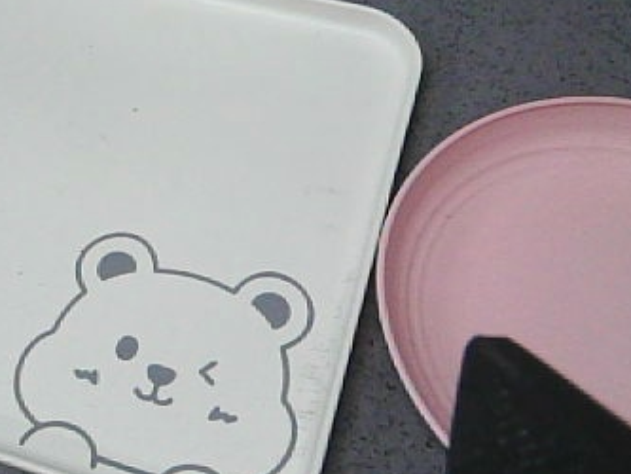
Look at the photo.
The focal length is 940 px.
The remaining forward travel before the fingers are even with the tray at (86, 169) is 30.8 cm.
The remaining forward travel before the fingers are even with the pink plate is 26.3 cm.
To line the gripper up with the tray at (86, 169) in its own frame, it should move 4.5 cm to the left and 8.8 cm down.
